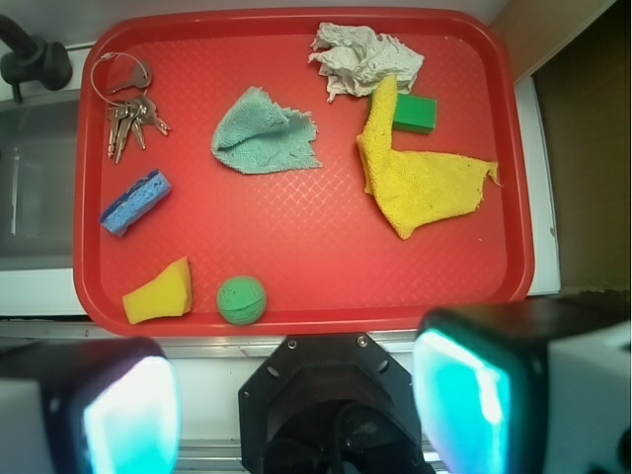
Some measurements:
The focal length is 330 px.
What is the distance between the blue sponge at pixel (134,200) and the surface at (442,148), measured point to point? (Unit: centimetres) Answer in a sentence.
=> The 3D distance between the blue sponge at pixel (134,200) and the surface at (442,148) comes to 28.3 cm.
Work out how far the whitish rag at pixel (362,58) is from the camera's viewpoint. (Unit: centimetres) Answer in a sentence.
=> From the viewpoint of this photo, the whitish rag at pixel (362,58) is 28.4 cm away.
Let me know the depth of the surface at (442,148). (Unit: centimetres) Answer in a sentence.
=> From the viewpoint of this photo, the surface at (442,148) is 30.2 cm away.
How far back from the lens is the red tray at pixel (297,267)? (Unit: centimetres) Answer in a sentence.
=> In this image, the depth of the red tray at pixel (297,267) is roughly 29.0 cm.
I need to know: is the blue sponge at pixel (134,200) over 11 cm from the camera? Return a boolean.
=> True
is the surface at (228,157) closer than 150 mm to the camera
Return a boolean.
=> False
